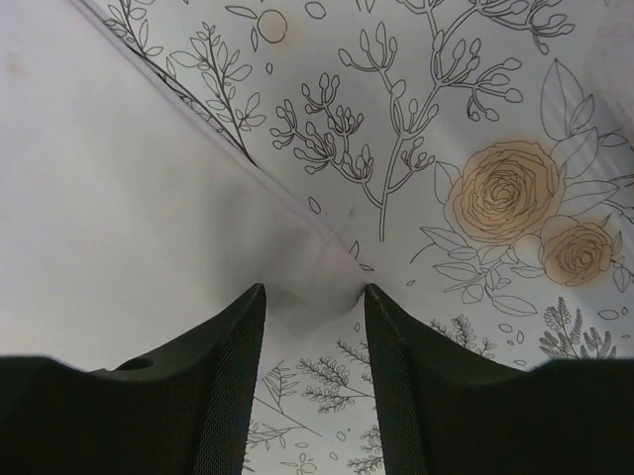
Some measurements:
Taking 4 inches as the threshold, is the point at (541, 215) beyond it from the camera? Yep
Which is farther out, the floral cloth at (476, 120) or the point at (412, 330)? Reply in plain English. Looks like the floral cloth at (476, 120).
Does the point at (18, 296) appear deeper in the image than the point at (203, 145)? Yep
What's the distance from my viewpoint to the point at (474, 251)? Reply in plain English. The depth is 5.9 inches.
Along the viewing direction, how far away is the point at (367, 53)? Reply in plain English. Roughly 4.7 inches.
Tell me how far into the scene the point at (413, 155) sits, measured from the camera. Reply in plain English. 5.3 inches from the camera.
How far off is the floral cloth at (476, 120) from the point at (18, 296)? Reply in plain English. They're about 7.5 inches apart.
